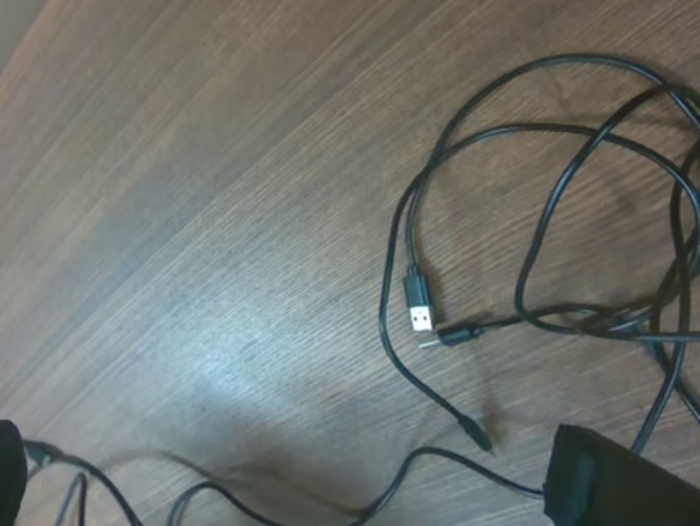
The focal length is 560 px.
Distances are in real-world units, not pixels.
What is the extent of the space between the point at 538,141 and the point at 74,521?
0.452 meters

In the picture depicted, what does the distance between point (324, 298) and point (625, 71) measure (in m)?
0.187

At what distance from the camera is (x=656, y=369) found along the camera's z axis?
25.9cm

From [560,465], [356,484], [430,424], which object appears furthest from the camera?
[356,484]

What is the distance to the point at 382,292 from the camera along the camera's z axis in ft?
1.020

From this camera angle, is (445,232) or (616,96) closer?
(616,96)

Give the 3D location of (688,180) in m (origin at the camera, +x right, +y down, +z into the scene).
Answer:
(0.140, -0.034, 0.244)

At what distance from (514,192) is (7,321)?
0.434 meters

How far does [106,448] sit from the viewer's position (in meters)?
0.418

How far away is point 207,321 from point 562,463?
299 millimetres

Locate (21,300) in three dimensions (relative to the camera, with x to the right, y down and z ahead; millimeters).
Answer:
(-284, 33, 453)

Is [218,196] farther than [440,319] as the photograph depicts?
Yes

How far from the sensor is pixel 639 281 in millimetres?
259

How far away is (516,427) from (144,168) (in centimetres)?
28.8

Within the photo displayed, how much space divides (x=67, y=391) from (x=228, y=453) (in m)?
0.166

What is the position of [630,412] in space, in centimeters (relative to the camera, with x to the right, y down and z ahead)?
(12.6, 6.7, 26.5)

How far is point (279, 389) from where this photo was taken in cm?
34.5

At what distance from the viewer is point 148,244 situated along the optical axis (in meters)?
0.385

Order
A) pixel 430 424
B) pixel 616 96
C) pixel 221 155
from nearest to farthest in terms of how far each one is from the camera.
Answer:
pixel 616 96 < pixel 430 424 < pixel 221 155

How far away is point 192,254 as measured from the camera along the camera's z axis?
367 mm

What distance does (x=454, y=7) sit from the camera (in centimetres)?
28.3

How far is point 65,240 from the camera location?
0.423 m

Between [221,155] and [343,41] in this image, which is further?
[221,155]
